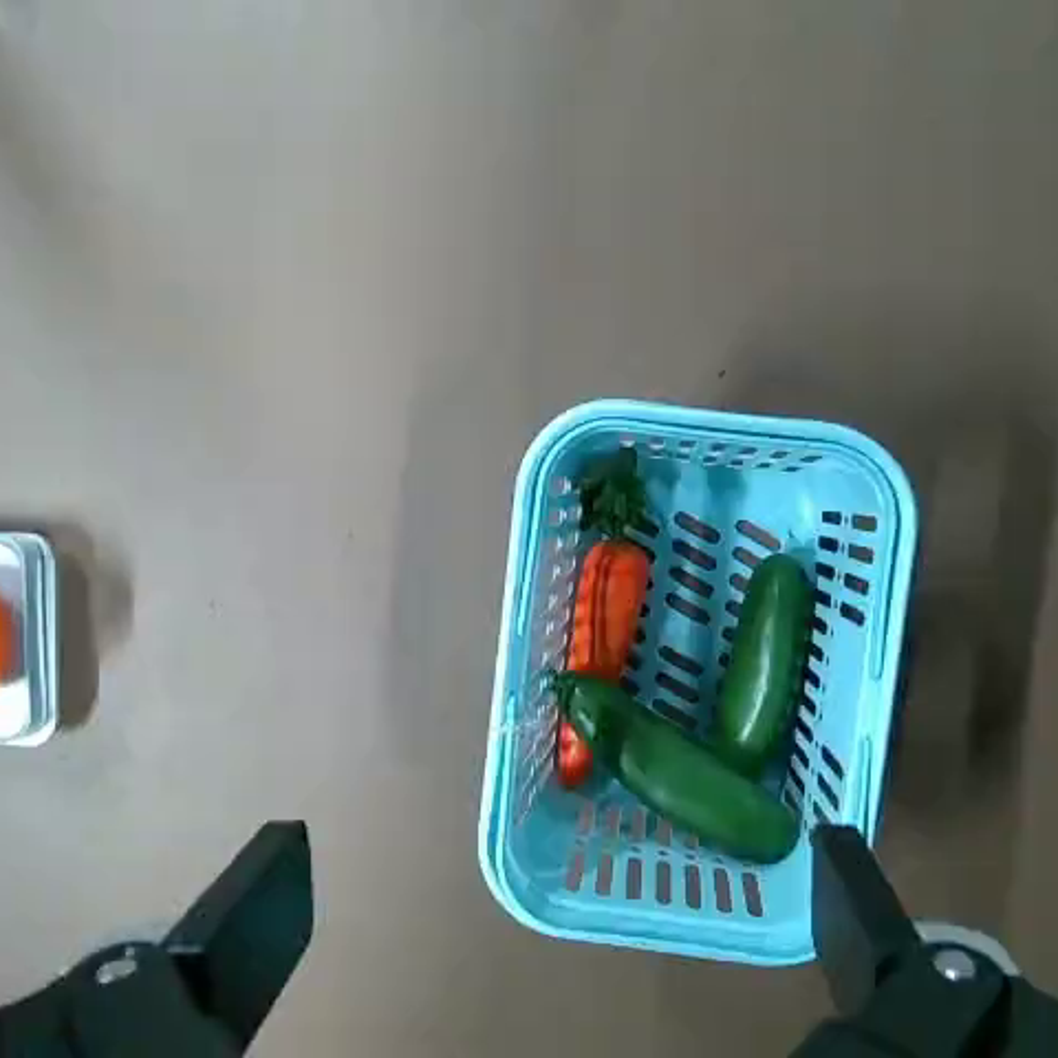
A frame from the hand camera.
Operator: distance from camera to the orange-red carrot-shaped vegetable?
Robot: 54.0 centimeters.
Operator: What's the minimum gripper opening that fits around the light-blue lattice basket?
Robot: 20.0 centimeters.
Operator: Depth to the light-blue lattice basket, please.
Robot: 48.7 centimeters.
